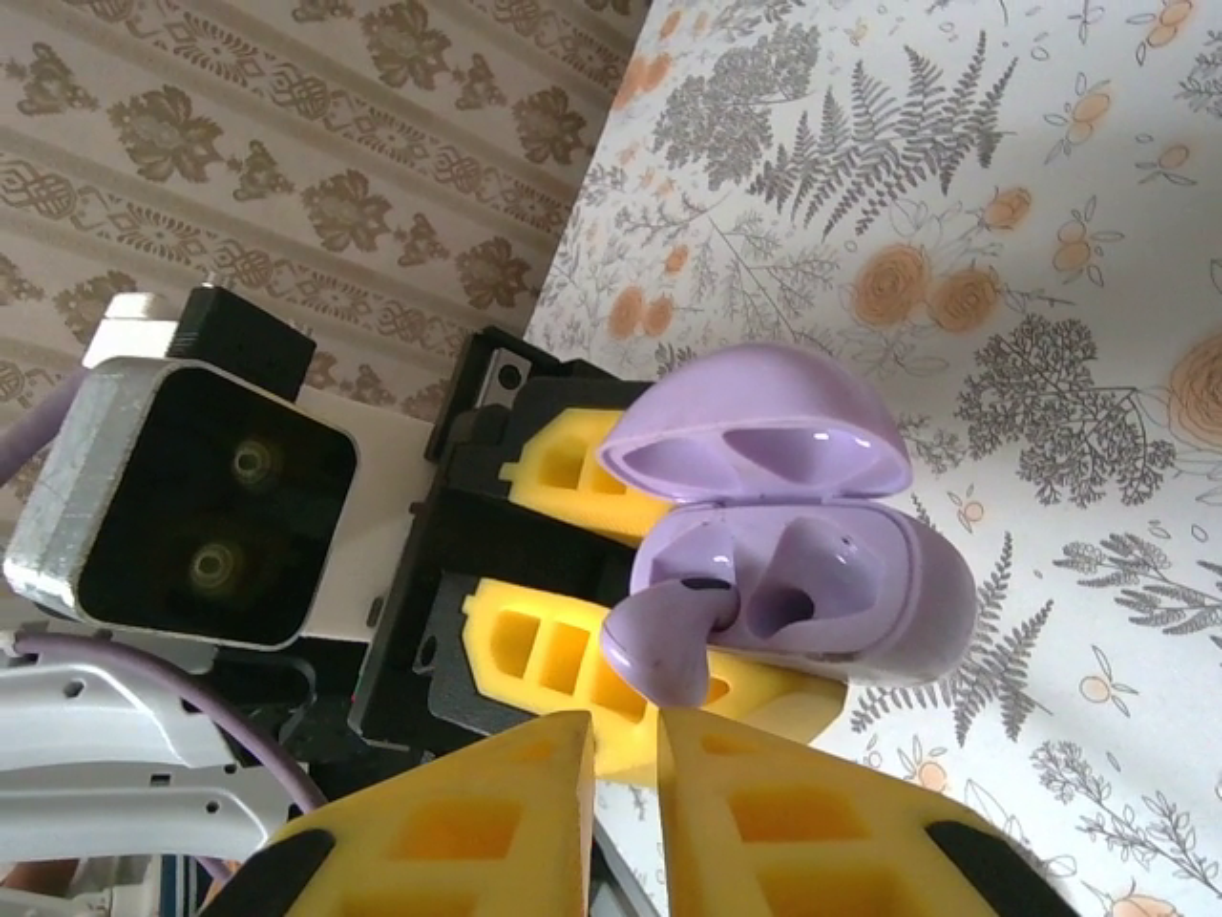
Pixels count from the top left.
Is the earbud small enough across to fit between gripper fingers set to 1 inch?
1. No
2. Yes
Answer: 2
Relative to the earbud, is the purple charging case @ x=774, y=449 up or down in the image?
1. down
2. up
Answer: 2
